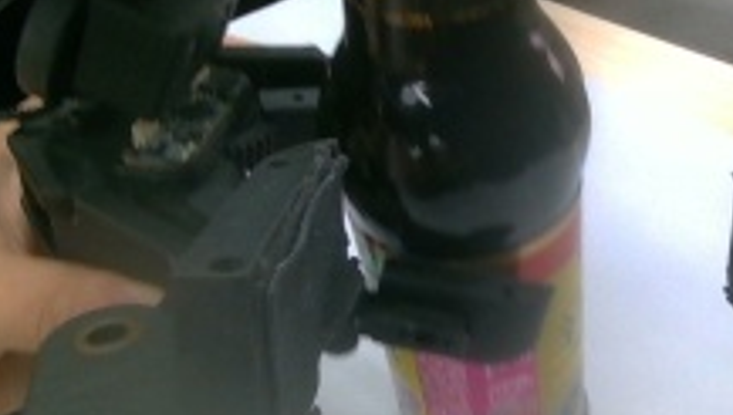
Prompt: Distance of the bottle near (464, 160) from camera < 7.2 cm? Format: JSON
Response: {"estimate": false}

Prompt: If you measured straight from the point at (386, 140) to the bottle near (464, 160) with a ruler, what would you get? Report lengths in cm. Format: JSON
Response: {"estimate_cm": 1.7}

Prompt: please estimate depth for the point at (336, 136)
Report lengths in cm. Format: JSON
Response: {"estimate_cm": 17.1}

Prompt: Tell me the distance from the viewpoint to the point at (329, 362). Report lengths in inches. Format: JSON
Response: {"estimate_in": 12.6}

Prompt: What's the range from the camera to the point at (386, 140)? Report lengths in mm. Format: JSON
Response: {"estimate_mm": 155}

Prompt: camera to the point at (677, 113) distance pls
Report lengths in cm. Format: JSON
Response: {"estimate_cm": 44.1}

